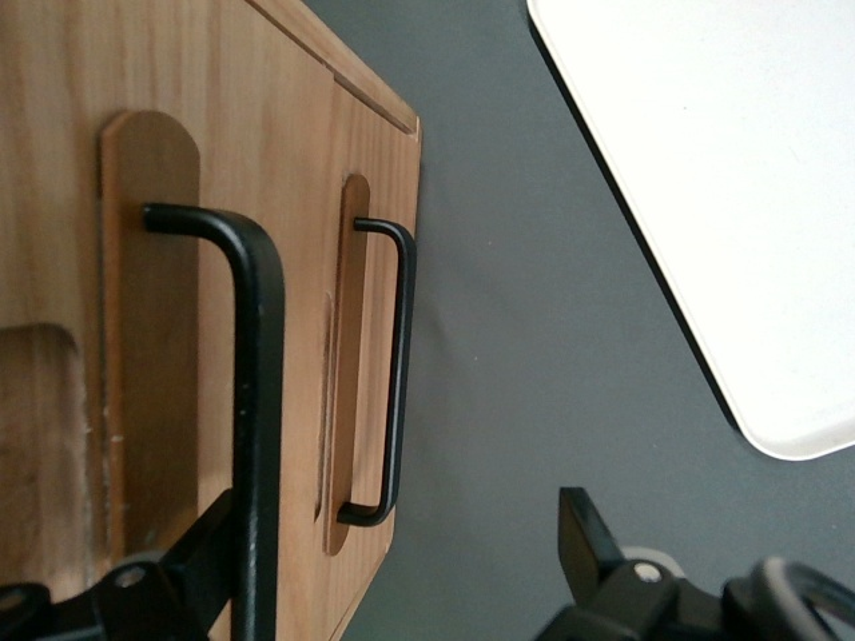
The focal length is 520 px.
Give the end-effector-frame move to the handle at pixel x=357, y=514, all three parts.
A) left by 0.034 m, down by 0.071 m, forward by 0.123 m B) right by 0.034 m, up by 0.071 m, forward by 0.123 m C) right by 0.034 m, down by 0.071 m, forward by 0.123 m D) left by 0.034 m, up by 0.071 m, forward by 0.123 m
A
